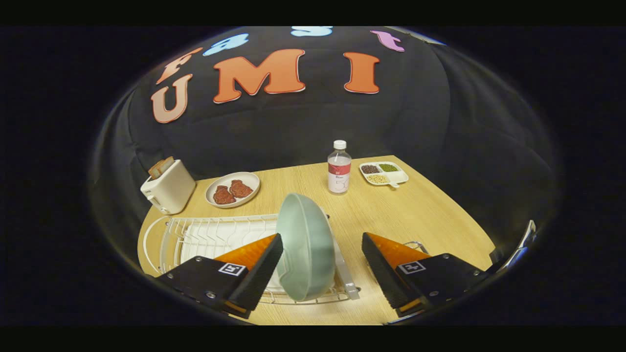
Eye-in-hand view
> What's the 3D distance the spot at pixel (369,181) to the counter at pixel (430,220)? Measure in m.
Going straight from the spot at pixel (369,181) to the counter at pixel (430,220) covers 0.233 m.
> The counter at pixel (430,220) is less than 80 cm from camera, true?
Yes
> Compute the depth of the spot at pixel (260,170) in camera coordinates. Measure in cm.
The distance from the camera to the spot at pixel (260,170) is 66.0 cm.
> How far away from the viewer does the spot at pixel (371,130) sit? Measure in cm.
In this image, the depth of the spot at pixel (371,130) is roughly 61.3 cm.
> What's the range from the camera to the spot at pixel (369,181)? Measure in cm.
The spot at pixel (369,181) has a depth from the camera of 47.8 cm.
